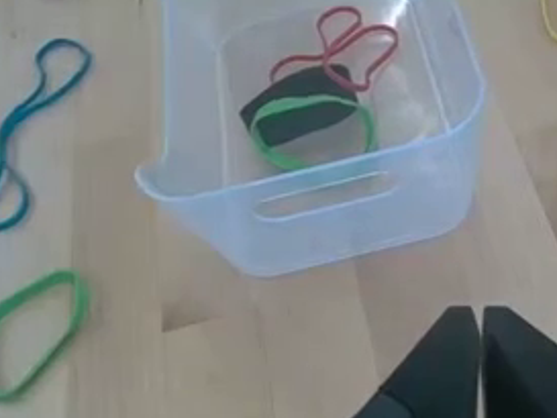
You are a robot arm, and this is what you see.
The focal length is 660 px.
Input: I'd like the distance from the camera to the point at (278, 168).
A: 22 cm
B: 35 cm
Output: B
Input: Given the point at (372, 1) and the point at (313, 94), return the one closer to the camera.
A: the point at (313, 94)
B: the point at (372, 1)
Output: A
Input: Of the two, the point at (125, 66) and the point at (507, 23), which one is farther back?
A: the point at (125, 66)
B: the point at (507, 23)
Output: A
